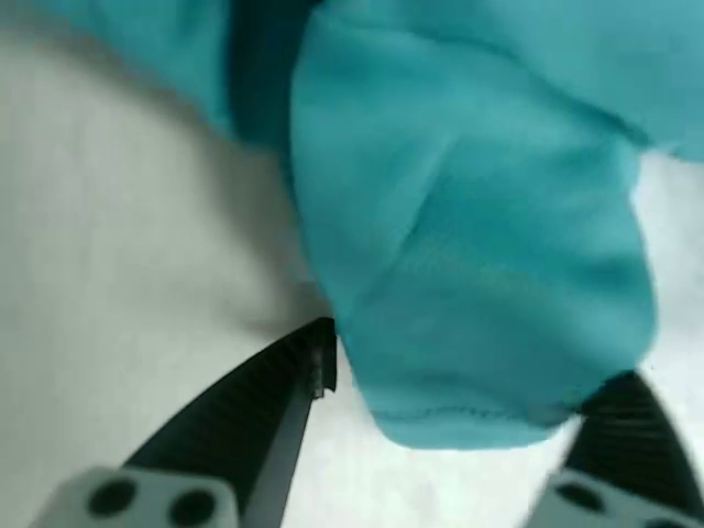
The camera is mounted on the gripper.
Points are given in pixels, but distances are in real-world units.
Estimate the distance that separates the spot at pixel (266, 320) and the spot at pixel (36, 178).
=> 5.8 cm
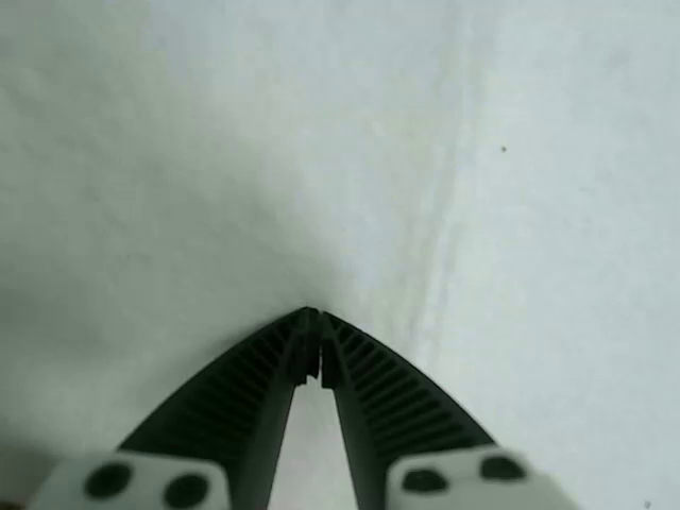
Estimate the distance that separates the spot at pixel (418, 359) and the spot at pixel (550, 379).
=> 3.7 cm
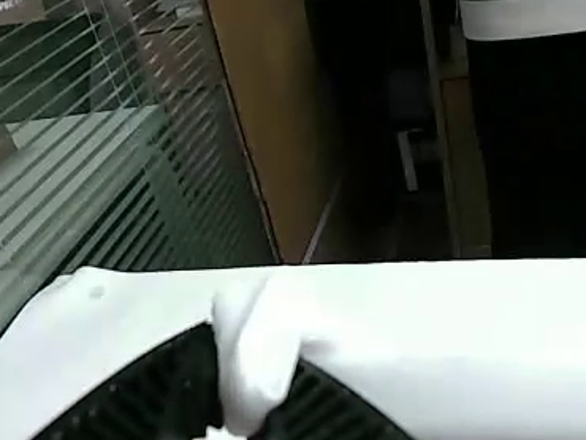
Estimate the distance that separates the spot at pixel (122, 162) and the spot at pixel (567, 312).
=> 78.1 cm
